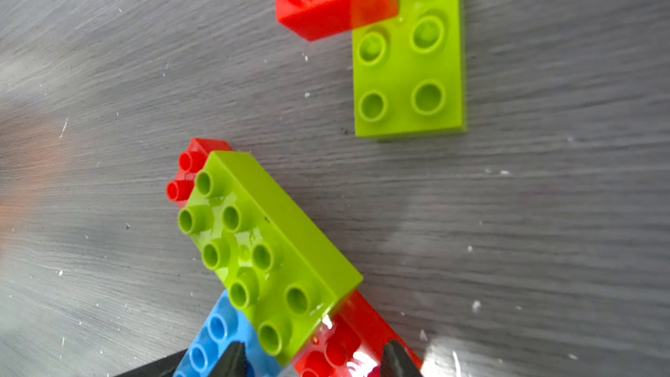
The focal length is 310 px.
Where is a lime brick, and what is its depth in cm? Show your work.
Location: (285, 273)
Edges: (195, 184), (321, 321)
Size in the image = √((321 - 195)² + (321 - 184)²) = 186 px
True size ≈ 5.9 cm
Depth = focal length × true size / size in the image = 310 × 5.9 / 186 = 9.8 cm
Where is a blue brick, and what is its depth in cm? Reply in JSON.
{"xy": [227, 326], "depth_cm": 10.2}
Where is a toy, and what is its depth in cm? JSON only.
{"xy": [407, 50], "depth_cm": 9.1}
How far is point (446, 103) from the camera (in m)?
0.09
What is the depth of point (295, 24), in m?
0.10
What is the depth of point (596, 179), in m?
0.08
